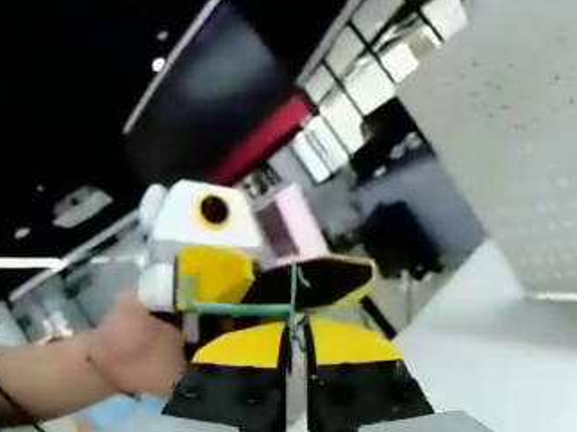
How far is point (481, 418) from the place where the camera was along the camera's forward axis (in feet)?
1.156

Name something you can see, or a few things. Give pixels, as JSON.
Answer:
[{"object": "hook assembly", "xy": [250, 309]}]

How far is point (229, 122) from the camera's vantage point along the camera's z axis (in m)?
0.805

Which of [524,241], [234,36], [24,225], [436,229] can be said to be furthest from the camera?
[24,225]

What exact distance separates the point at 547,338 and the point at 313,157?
569.1 cm

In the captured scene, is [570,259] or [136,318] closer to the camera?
[136,318]

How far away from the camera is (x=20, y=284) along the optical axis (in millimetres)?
4672

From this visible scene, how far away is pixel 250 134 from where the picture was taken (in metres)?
0.789

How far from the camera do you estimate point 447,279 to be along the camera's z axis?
2.385 meters

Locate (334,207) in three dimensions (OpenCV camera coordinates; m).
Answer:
(0.671, -0.110, 5.482)

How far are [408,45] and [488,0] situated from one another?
182.8 centimetres

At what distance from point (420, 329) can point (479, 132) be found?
1.275 feet

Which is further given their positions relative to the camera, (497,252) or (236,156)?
(236,156)

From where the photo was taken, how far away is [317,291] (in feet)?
0.700

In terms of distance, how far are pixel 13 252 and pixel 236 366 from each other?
5.565 meters

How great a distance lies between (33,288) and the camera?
4637mm

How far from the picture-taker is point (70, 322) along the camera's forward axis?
186.85 inches

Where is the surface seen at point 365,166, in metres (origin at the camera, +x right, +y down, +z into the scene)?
(0.628, -0.393, 3.039)
